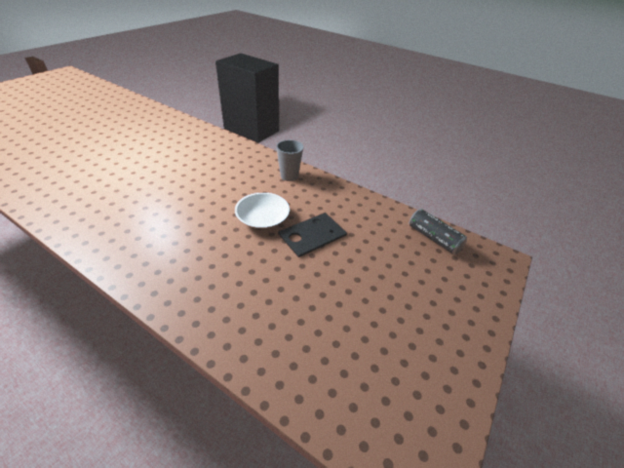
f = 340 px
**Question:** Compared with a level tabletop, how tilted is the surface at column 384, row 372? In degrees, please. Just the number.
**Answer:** 0

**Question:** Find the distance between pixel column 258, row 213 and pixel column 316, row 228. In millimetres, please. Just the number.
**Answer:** 158

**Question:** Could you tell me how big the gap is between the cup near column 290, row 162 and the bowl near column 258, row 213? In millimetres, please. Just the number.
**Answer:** 105

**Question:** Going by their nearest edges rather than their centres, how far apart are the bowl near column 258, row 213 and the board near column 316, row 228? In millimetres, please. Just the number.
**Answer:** 16

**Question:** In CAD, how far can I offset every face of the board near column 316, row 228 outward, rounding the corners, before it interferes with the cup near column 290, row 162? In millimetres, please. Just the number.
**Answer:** 168

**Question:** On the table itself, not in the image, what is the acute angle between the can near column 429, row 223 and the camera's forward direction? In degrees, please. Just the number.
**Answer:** 45

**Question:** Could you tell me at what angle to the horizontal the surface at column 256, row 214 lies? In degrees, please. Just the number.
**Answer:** 1

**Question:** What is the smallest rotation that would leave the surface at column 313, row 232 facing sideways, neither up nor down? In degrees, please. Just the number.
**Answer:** 90

